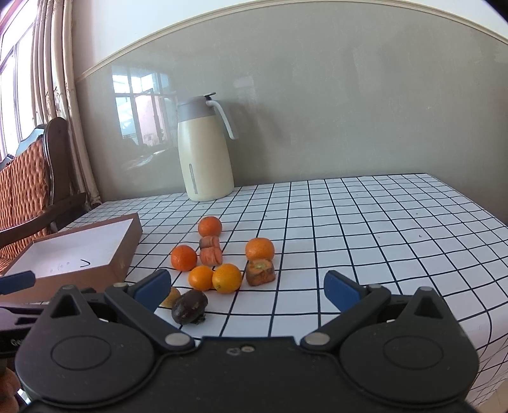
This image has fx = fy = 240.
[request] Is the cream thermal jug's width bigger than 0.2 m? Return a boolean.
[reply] false
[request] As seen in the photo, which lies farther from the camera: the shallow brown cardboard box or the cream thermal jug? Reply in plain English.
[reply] The cream thermal jug is the more distant one.
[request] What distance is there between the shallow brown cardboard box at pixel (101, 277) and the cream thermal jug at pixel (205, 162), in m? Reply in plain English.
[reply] approx 0.381 m
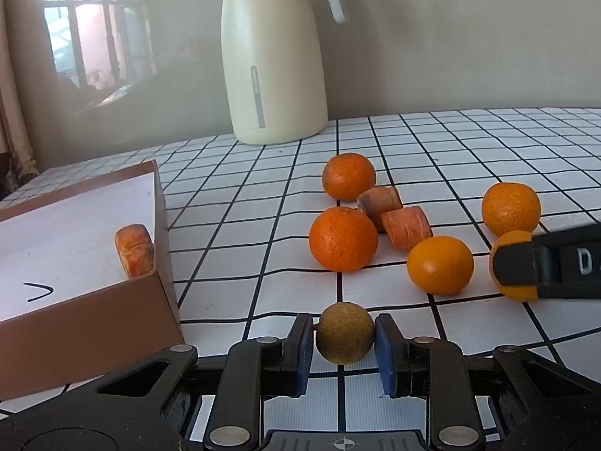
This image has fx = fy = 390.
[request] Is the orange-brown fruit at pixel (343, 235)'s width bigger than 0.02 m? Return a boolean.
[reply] true
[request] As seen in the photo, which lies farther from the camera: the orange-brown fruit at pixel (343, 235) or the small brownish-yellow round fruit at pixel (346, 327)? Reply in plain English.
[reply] The orange-brown fruit is the more distant one.
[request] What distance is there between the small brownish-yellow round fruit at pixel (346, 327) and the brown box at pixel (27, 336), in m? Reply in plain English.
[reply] approx 0.149 m
